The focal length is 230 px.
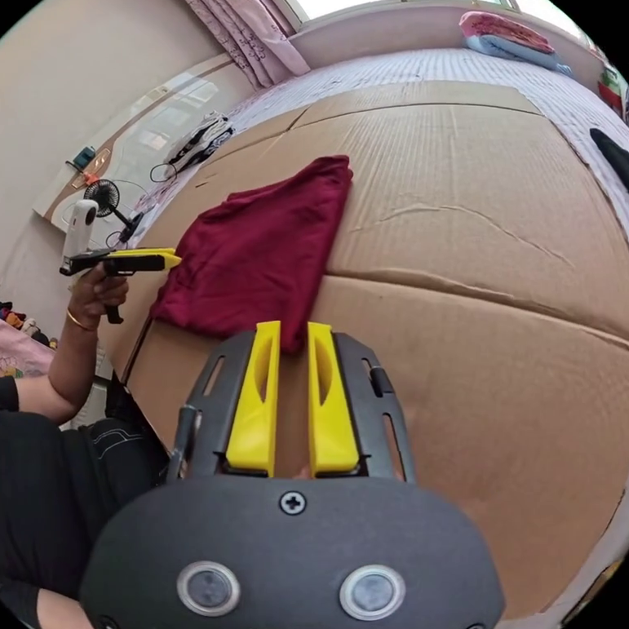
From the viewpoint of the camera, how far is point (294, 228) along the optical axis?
0.832 feet

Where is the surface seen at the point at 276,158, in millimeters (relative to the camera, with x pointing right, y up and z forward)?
(-80, 359, 456)

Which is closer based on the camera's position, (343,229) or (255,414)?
(255,414)

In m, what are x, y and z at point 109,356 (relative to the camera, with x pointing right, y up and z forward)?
(-0.472, -0.091, 0.390)

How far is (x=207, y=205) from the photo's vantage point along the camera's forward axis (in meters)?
0.50

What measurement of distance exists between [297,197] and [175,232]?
42.5 centimetres

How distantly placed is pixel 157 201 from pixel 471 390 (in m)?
1.33

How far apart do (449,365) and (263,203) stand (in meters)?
0.30

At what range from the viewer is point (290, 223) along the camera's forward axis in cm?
25.8

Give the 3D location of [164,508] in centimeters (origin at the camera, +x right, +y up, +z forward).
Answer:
(-3.4, -4.5, 3.3)

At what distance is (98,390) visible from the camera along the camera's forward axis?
0.77 m

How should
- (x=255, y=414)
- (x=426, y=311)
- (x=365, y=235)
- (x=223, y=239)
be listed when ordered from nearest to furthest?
(x=255, y=414) → (x=426, y=311) → (x=365, y=235) → (x=223, y=239)

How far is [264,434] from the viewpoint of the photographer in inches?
2.48

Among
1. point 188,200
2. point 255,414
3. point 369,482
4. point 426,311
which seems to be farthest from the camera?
point 188,200

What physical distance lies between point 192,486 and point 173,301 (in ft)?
1.07

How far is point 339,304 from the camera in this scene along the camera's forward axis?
0.21 meters

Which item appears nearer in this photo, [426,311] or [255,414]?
[255,414]

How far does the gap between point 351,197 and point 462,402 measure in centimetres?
25.9

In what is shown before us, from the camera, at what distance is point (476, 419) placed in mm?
126

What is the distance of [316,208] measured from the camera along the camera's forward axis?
24.5 cm

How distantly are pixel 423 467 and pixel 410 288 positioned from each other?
0.14 m

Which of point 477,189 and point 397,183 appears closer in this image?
point 477,189

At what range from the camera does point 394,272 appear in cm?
20.3
